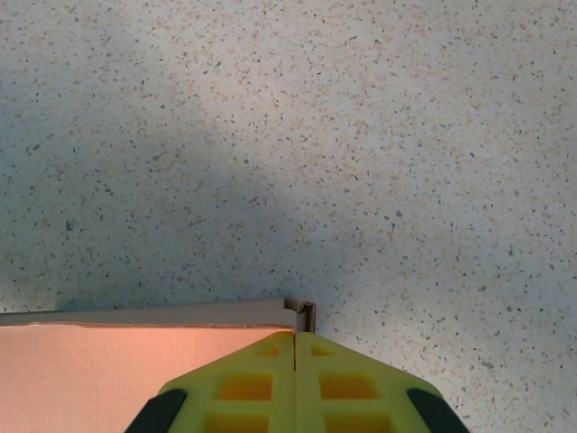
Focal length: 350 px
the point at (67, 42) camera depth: 0.26 m
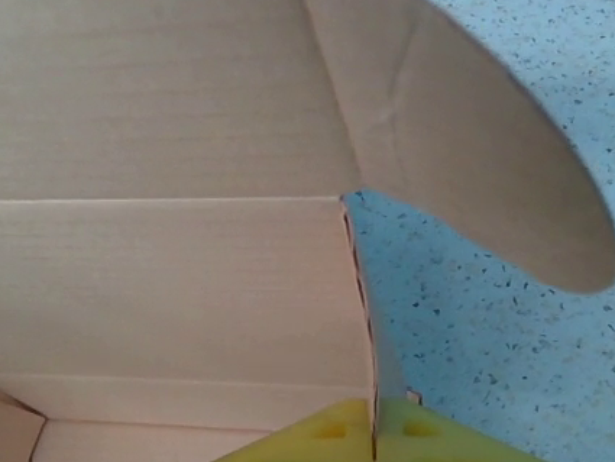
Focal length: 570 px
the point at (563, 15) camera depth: 0.27 m
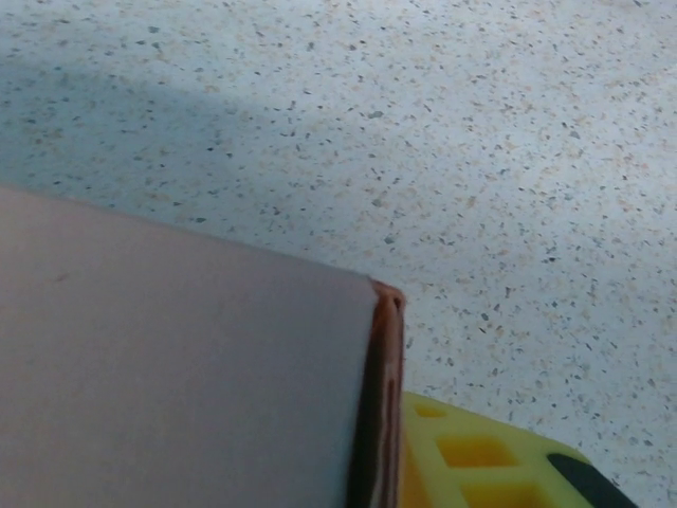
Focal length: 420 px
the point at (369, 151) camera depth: 0.19 m
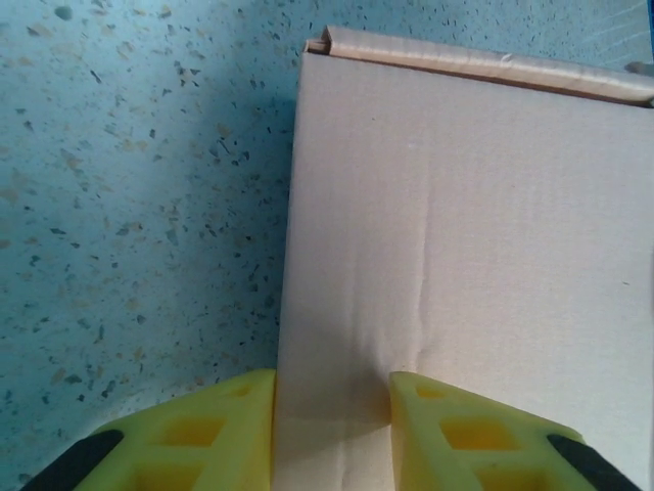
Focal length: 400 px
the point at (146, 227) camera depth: 0.10 m
